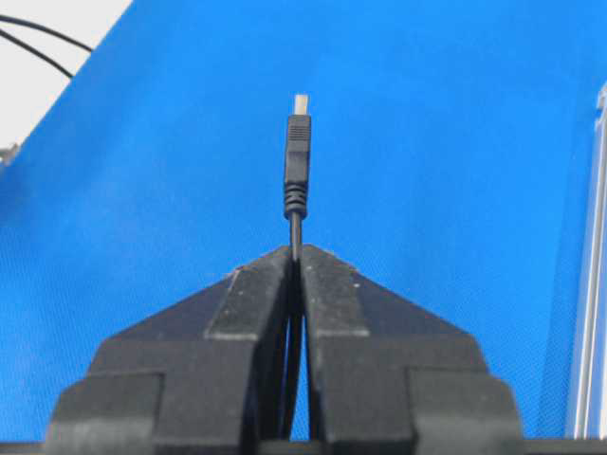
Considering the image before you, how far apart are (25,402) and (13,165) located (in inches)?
4.32

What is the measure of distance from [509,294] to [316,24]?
0.178 m

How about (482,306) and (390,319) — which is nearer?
(390,319)

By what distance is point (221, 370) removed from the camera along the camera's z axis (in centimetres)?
7.5

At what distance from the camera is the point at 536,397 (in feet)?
0.762

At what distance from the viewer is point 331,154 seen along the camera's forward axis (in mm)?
288

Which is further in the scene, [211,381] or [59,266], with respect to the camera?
[59,266]

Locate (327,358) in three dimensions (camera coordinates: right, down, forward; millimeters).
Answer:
(4, 16, 78)

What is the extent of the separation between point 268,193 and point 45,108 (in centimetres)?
11.8

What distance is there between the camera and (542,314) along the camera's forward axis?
25.1 centimetres

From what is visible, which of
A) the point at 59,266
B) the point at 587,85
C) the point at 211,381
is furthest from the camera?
the point at 587,85

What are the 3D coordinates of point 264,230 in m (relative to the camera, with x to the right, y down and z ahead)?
(-0.015, -0.002, 0.265)

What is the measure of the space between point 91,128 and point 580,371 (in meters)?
0.234

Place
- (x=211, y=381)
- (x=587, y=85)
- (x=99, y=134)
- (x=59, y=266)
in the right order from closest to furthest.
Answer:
(x=211, y=381) < (x=59, y=266) < (x=99, y=134) < (x=587, y=85)

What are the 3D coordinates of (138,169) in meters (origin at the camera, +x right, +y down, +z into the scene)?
(-0.072, -0.030, 0.278)

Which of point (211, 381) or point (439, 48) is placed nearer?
point (211, 381)

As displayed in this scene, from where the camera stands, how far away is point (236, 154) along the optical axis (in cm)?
28.6

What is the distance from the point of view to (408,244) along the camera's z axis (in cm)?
26.5

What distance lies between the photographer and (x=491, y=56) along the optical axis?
328mm

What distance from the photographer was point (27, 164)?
27.6cm

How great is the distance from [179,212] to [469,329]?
13.1 cm

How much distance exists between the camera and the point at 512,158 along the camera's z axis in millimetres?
292

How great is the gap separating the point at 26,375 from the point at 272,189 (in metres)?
0.125
